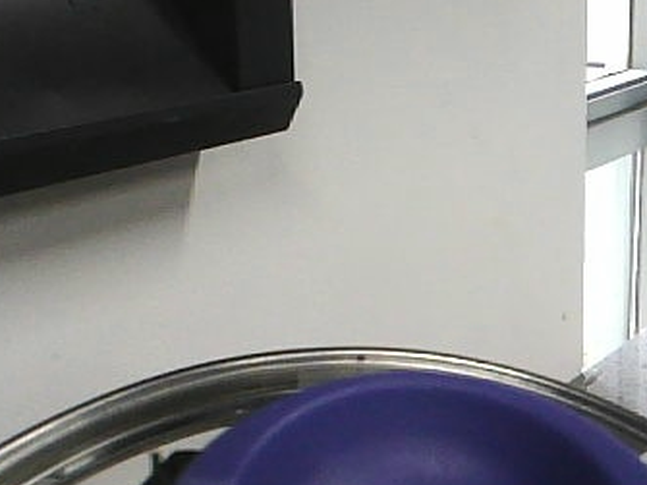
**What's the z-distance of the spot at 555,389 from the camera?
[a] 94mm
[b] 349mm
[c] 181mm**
c

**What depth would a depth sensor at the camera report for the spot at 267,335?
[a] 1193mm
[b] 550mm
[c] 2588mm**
b

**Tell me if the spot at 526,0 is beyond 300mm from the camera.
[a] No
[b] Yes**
b

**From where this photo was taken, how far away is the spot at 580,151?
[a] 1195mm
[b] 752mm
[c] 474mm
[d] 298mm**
b

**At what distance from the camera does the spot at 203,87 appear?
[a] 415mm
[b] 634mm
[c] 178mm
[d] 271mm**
a

